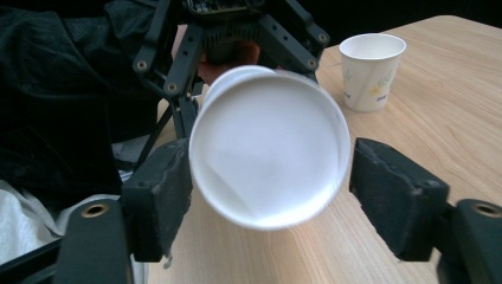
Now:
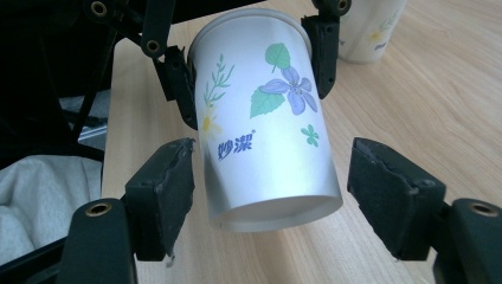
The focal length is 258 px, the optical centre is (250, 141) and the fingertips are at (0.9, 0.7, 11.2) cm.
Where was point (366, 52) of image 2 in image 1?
[369, 103]
